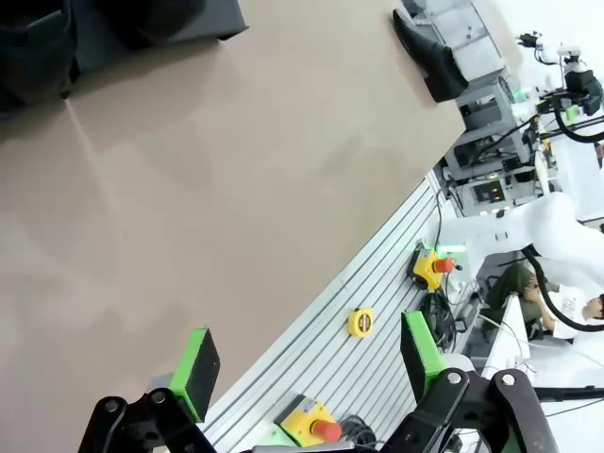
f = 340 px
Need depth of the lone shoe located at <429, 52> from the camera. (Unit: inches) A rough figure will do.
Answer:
~28 inches
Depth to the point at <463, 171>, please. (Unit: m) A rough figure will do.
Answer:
~2.51 meters
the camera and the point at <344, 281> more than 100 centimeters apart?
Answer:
no
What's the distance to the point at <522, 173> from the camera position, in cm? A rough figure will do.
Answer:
~229 centimeters
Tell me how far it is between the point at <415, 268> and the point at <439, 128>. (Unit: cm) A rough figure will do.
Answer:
~35 centimeters
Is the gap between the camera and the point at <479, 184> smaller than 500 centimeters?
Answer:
yes
